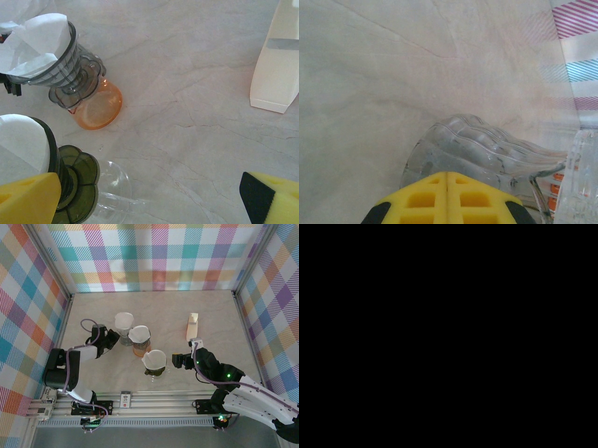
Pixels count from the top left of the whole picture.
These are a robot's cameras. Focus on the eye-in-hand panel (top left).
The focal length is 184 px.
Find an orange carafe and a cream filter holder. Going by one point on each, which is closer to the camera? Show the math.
Orange carafe: at (96, 106), depth ≈ 37.7 cm
Cream filter holder: at (275, 70), depth ≈ 27.9 cm
Depths: 27.9 < 37.7
Closer: cream filter holder
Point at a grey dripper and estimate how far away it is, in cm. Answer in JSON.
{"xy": [63, 70], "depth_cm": 23.1}
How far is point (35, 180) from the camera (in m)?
0.08
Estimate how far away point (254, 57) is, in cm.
32.9
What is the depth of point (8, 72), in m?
0.21
